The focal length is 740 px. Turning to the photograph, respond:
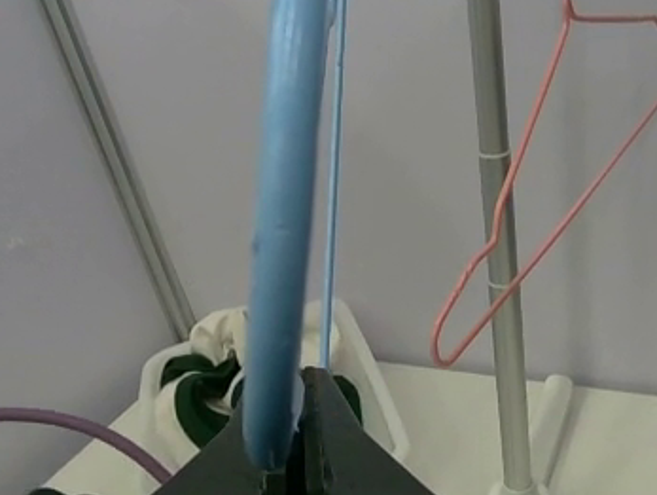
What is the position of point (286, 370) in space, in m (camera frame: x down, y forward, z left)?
(0.015, 0.091, 0.005)

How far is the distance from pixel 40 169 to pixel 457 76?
54.8cm

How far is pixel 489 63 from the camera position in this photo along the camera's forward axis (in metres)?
0.48

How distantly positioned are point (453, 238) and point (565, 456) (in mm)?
255

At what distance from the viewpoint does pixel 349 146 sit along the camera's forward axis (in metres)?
0.83

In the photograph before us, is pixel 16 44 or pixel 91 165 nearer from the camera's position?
pixel 16 44

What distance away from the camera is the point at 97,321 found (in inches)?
40.76

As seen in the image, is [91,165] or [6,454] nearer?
[6,454]

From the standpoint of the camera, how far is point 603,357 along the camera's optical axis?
799 mm

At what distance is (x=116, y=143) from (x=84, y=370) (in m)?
0.32

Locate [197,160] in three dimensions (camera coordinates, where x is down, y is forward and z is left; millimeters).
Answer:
(-113, 973, 171)

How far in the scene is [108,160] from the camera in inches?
40.69

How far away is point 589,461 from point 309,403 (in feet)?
2.23

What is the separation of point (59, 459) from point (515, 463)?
640mm

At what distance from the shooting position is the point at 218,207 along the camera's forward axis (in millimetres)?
997

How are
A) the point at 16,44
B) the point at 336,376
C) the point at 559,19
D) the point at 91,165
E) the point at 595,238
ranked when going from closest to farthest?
the point at 559,19 → the point at 595,238 → the point at 336,376 → the point at 16,44 → the point at 91,165

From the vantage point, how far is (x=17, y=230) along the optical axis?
929 millimetres

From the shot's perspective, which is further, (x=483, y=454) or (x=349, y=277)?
(x=349, y=277)

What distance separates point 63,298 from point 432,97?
1.839 ft

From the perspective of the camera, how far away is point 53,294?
38.36 inches

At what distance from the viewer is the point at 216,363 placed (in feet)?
2.87

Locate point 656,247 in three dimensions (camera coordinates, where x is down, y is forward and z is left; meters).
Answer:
(0.000, 0.711, -0.310)

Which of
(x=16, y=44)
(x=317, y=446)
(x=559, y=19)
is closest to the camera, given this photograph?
(x=317, y=446)
